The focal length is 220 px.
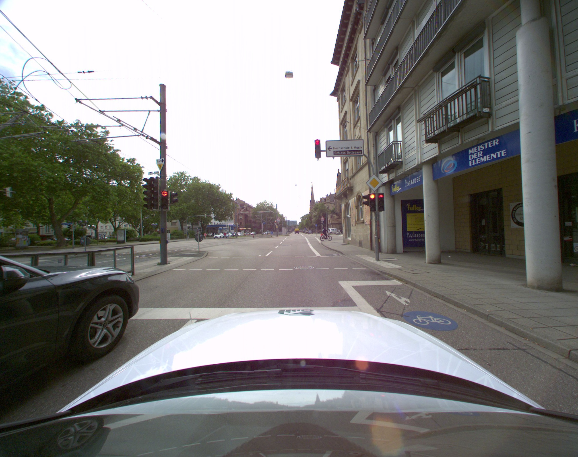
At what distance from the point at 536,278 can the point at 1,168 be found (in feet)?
132

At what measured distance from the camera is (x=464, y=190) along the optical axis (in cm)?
1138

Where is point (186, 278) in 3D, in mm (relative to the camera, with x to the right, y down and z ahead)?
(-3307, 1584, 6734)

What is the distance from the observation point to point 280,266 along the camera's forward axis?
340 inches

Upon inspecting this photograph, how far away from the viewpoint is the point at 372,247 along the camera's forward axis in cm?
1343

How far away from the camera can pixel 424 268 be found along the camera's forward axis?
7.35 metres

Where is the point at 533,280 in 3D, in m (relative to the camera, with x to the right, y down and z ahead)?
(5.24, 1.14, 4.72)

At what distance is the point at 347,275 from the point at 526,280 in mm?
4116

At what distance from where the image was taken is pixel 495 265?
292 inches

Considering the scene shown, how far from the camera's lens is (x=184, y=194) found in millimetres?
68457

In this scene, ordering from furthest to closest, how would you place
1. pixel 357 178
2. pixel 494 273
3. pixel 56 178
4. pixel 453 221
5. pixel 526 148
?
pixel 56 178 → pixel 357 178 → pixel 453 221 → pixel 494 273 → pixel 526 148

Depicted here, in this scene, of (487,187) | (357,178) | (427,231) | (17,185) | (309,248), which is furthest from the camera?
(17,185)

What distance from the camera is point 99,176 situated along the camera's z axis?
92.0 feet

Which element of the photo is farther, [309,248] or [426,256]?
[309,248]

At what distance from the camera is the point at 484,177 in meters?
10.1

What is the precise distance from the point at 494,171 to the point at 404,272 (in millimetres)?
7182

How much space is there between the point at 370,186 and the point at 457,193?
18.8 feet

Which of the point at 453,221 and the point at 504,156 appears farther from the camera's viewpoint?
the point at 453,221

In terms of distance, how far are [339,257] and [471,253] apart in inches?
245

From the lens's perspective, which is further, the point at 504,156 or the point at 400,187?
the point at 400,187

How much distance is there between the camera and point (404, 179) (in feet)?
34.3

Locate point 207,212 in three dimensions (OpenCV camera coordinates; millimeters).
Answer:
(-26963, -4603, 68236)

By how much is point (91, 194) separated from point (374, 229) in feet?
135
